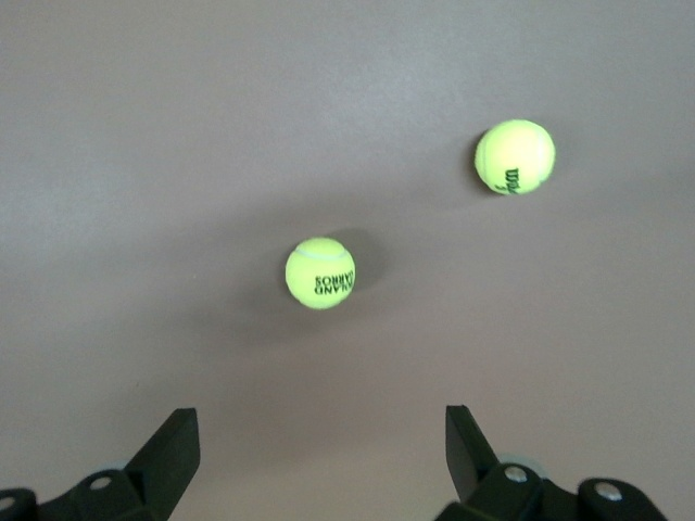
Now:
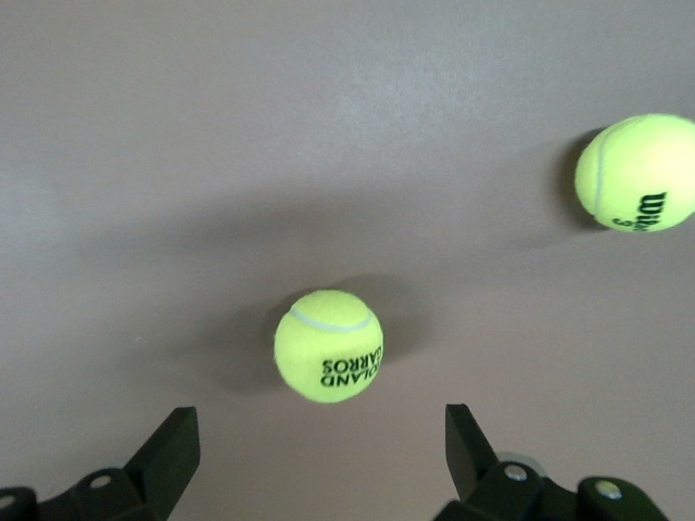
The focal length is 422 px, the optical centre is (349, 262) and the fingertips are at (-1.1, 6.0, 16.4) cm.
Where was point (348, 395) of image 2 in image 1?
[332, 302]
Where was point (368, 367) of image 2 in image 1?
[344, 282]
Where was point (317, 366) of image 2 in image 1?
[312, 281]
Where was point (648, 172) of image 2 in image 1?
[507, 156]
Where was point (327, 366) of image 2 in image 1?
[318, 280]
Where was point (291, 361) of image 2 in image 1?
[295, 279]
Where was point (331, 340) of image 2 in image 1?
[320, 265]
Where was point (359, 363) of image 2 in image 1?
[338, 279]
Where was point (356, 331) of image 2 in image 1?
[336, 260]
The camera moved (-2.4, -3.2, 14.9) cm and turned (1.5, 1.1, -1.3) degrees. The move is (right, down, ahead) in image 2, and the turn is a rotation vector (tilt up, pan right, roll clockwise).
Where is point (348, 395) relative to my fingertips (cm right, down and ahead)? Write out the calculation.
Same point in image 1: (332, 302)
Lens distortion: small
Without the rotation = (332, 302) rotated by (-1.5, -1.1, 1.3) degrees = (323, 313)
Disparity in y = 313 - 395 = -82 px
Pixels from centre = 313 - 262 = 51 px
Depth = (focal length * move down - pixels from centre * move ahead) / disparity = (422 * (-3.2) - 51 * 14.9) / (-82) = (-1350.4 - 759.9) / (-82) = -2110.3 / (-82) = 25.7 cm
Right of the camera = (x - centre x) * depth / focal length = (348 - 349) * 25.7 / 422 = -0.1 cm
Down from the camera = (y - centre y) * depth / focal length = (395 - 262) * 25.7 / 422 = 8.1 cm
From the fingertips = (right, down, depth) - fingertips = (-0.1, 8.1, 25.7) - (-1.1, 6.0, 16.4) = (1.0, 2.1, 9.3) cm
Would the fingertips close on that exact spot? no
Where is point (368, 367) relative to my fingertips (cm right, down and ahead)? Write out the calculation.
Same point in image 1: (344, 282)
Lens distortion: small
Without the rotation = (344, 282) rotated by (-1.5, -1.1, 1.3) degrees = (335, 293)
Disparity in y = 293 - 367 = -74 px
Pixels from centre = 293 - 262 = 31 px
Depth = (focal length * move down - pixels from centre * move ahead) / disparity = (422 * (-3.2) - 31 * 14.9) / (-74) = (-1350.4 - 461.9) / (-74) = -1812.3 / (-74) = 24.5 cm
Right of the camera = (x - centre x) * depth / focal length = (368 - 349) * 24.5 / 422 = 1.1 cm
Down from the camera = (y - centre y) * depth / focal length = (367 - 262) * 24.5 / 422 = 6.1 cm
From the fingertips = (right, down, depth) - fingertips = (1.1, 6.1, 24.5) - (-1.1, 6.0, 16.4) = (2.2, 0.1, 8.1) cm
Would the fingertips close on that exact spot? no
